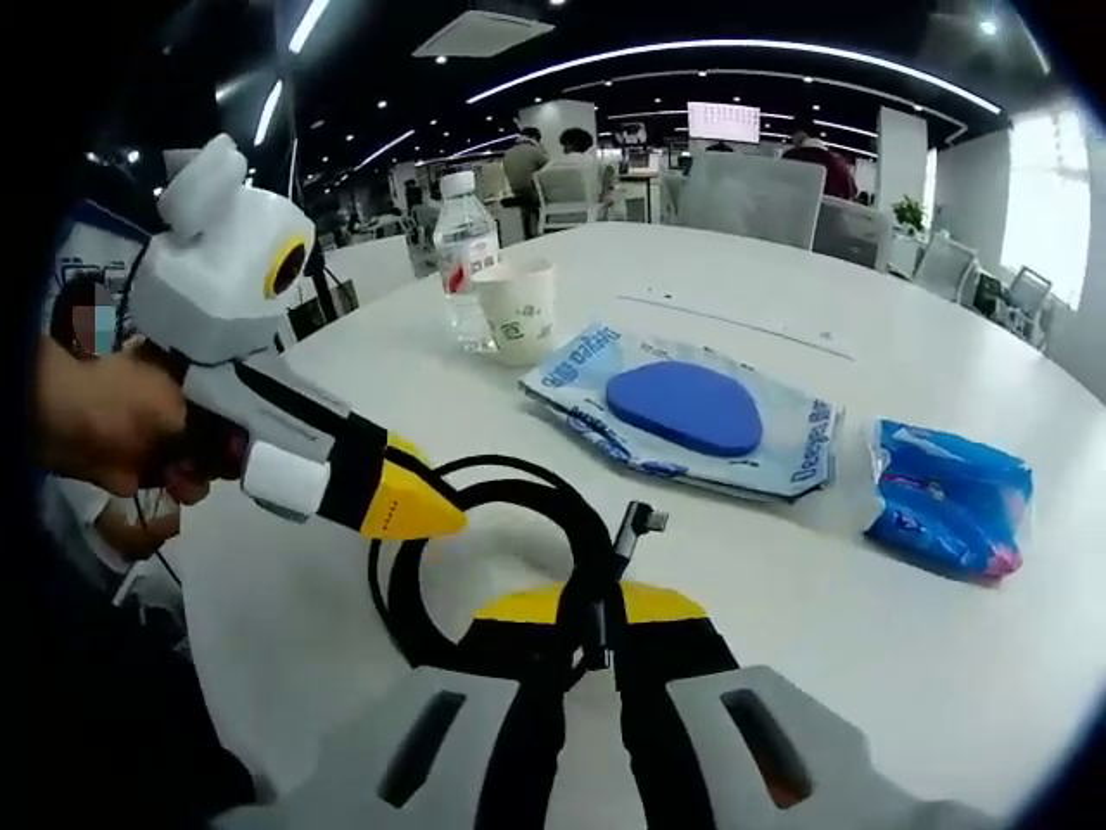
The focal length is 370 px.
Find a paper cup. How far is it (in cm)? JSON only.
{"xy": [515, 293], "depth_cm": 28.7}
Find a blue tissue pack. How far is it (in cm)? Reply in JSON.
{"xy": [778, 453], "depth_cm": 20.7}
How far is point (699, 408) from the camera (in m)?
0.237
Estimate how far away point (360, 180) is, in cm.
390.5
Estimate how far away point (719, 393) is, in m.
0.247
